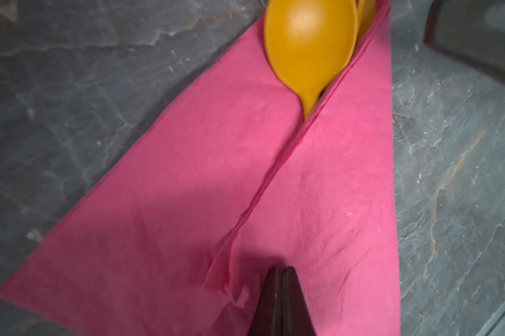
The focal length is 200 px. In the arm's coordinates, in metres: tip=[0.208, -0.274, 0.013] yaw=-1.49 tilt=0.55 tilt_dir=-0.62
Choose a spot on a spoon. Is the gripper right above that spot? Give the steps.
Spoon: pixel (309, 27)
Where the gripper would land: (279, 280)
Error right in the image ~ 0.011 m
Error up in the image ~ 0.106 m
Image right, in the arm's axes = (cos(yaw), sin(yaw)) = (cos(-1.49), sin(-1.49)) = (0.081, -0.997)
Image up, in the arm's axes = (-sin(yaw), cos(yaw)) = (0.997, 0.081)
Move = error right * image right + error up * image up = 0.011 * (0.081, -0.997) + 0.106 * (0.997, 0.081) = (0.107, -0.002) m
New position = tip + move = (0.208, -0.274) + (0.107, -0.002) = (0.315, -0.276) m
Length of the move = sqrt(0.107**2 + (-0.002)**2) = 0.107 m
Lined up (within 0.02 m)? 0.107 >= 0.02, so no
